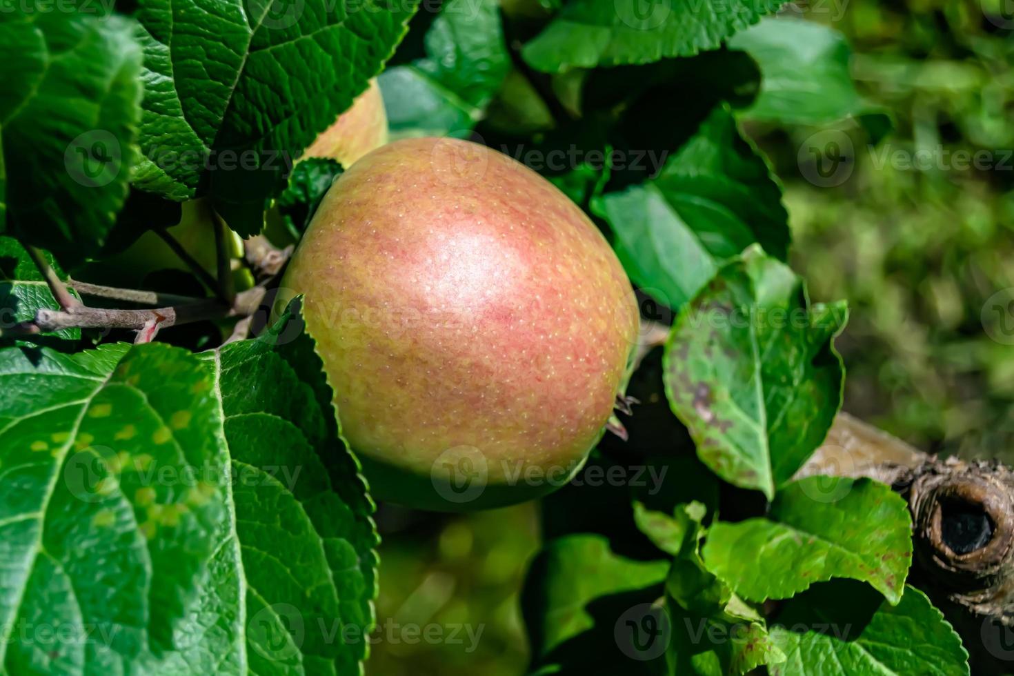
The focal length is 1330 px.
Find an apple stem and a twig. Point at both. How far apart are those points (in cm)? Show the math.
Apple stem: at (222, 259), depth ≈ 27.2 cm
Twig: at (149, 315), depth ≈ 26.1 cm
Gap in the image plane ≈ 1.7 cm
Depth gap = 27.2 - 26.1 = 1.1 cm
Total distance = √(gap in the image plane² + depth gap²) = √(1.7² + 1.1²) = 2.0 cm
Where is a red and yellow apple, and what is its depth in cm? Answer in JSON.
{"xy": [461, 324], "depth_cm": 25.4}
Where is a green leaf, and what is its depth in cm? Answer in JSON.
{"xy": [755, 371], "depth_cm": 30.3}
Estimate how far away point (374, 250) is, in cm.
25.6
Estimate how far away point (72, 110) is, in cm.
21.4
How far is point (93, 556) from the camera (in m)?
0.22
